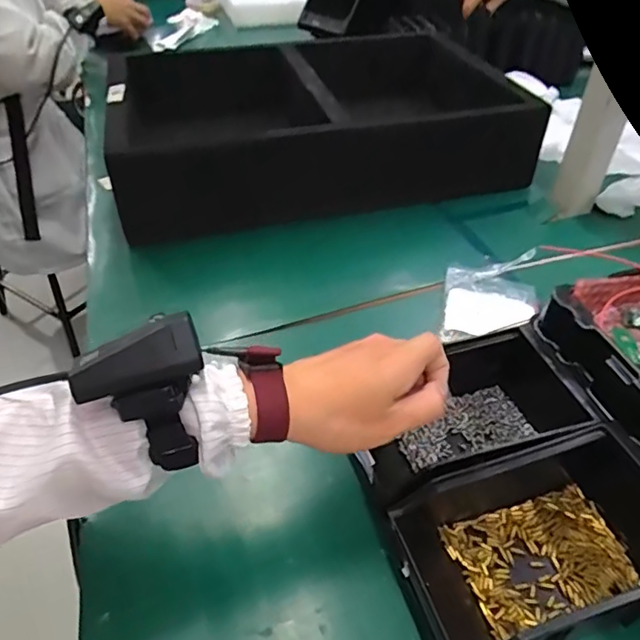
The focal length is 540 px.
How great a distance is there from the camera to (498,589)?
0.366 m

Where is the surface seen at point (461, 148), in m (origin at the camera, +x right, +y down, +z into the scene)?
(0.185, -0.225, 0.709)

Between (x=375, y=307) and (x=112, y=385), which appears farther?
(x=375, y=307)

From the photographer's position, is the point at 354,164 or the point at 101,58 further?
the point at 101,58

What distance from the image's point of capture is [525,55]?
964 mm

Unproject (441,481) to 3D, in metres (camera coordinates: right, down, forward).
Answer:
(0.079, 0.105, 0.349)

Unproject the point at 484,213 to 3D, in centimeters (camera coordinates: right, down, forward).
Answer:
(21.7, -14.0, 71.3)

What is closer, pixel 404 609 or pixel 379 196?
pixel 404 609

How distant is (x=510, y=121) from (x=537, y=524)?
50.7cm

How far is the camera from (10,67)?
1094 mm

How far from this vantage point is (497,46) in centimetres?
94.1

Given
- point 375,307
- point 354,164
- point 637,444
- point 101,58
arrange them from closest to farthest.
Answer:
point 637,444, point 375,307, point 354,164, point 101,58

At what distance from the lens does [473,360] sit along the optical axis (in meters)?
0.446

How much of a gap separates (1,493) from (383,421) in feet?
0.686

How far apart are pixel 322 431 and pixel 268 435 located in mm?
32

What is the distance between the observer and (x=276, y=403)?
319mm

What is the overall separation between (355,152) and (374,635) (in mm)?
530

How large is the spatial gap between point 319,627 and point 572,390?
0.818ft

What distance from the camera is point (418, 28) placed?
925 mm

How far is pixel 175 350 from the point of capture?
11.27 inches

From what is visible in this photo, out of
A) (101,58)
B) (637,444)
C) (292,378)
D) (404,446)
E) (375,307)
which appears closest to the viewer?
(292,378)

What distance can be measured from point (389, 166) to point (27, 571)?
2.374 ft

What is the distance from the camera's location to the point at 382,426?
1.090 ft
